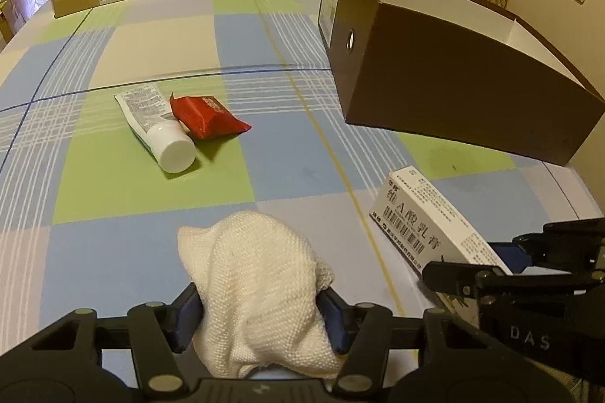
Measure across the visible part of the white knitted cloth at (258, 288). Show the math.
True span ≈ 7.0 cm
Endpoints: (248, 211), (269, 367)
Span in pixels = √((269 − 248)² + (367 − 211)²) = 157 px
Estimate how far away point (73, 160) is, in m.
0.231
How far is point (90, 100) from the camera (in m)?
0.277
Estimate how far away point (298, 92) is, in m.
0.302
